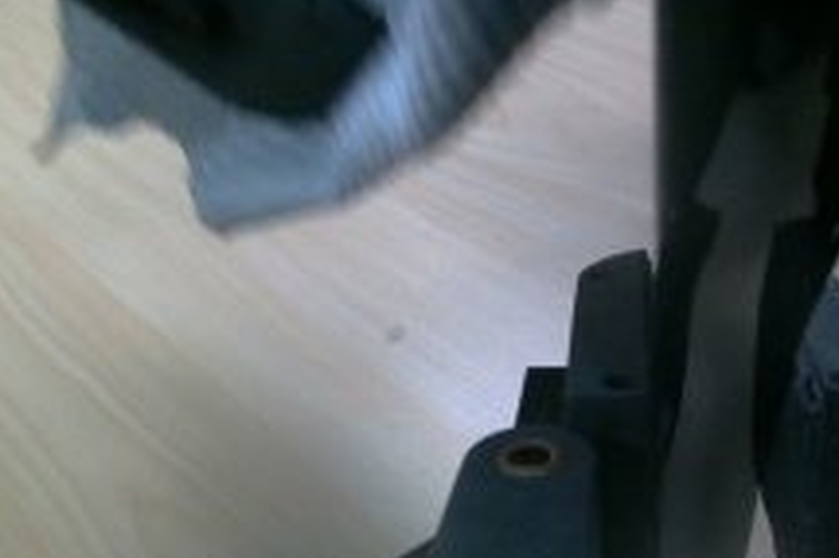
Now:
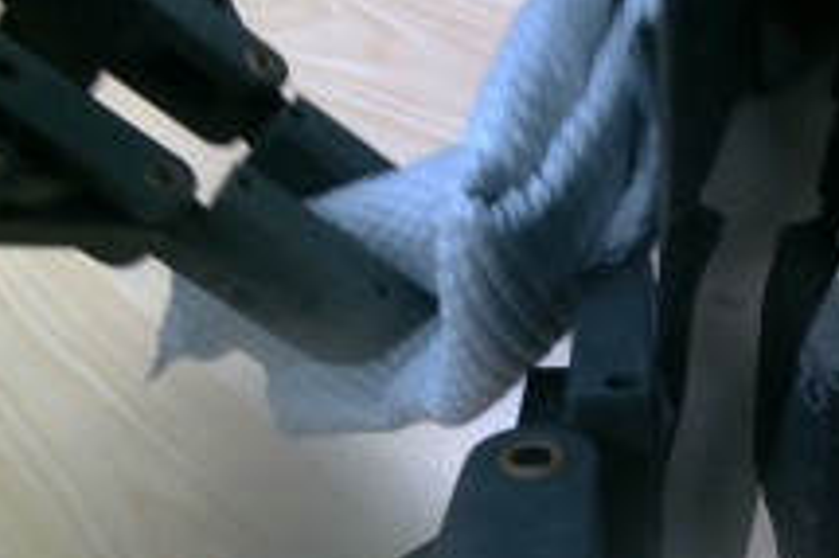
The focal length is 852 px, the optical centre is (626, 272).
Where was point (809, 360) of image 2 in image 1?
[806, 360]
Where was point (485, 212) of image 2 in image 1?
moved
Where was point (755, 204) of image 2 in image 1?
[744, 204]
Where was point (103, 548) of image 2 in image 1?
[101, 551]
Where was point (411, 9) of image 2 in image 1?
hidden
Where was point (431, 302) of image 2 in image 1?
moved
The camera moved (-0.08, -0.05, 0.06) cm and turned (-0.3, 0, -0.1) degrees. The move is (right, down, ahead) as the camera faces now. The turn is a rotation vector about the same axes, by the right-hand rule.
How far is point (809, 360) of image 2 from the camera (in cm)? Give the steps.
Match in image 1: (806, 360)
Lens distortion: small
With the camera's turn undone = (806, 360) rotated by (0.3, 0, 0.1) degrees = (806, 356)
Parallax in y = 356 - 360 = -4 px, too small to triangulate
Depth ~ 8.2 cm
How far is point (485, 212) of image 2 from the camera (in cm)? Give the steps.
Match in image 1: it moved, so can't triangulate
Depth ~ 9.7 cm
